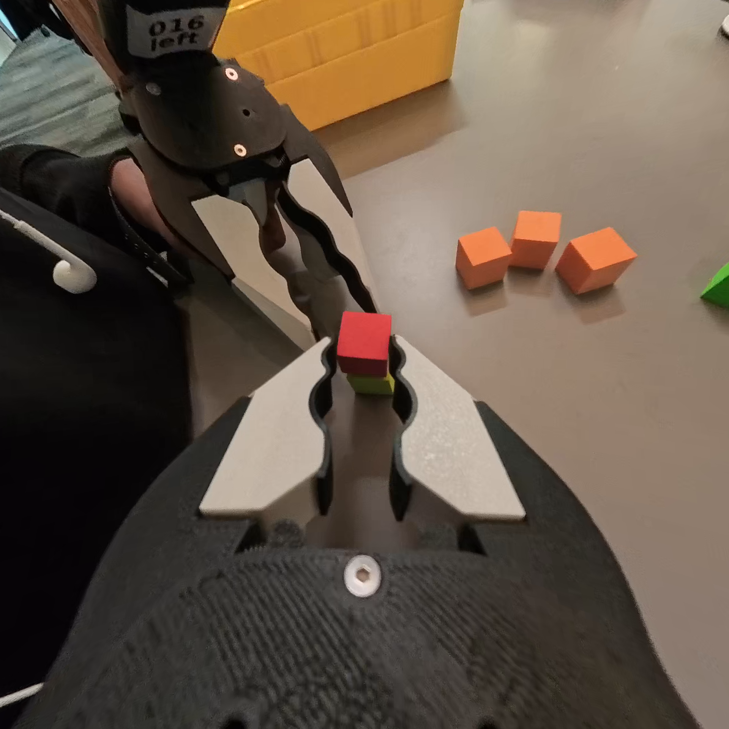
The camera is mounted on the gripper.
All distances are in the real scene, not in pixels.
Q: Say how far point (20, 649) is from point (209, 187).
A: 8 inches
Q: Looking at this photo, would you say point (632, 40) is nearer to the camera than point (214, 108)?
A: No
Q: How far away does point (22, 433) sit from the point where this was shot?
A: 5 inches
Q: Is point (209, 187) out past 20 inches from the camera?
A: No
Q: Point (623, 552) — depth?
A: 6 inches
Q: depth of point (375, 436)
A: 7 inches
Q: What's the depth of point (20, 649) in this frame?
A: 5 inches
